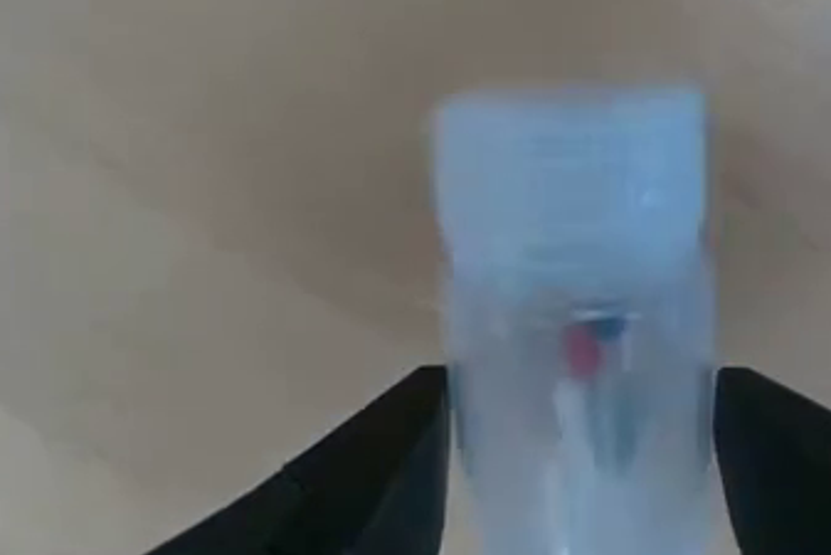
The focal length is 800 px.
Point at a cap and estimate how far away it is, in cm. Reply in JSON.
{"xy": [568, 151], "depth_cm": 10.7}
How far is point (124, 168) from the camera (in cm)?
11.8
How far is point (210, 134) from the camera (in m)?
0.115
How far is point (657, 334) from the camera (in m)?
0.114
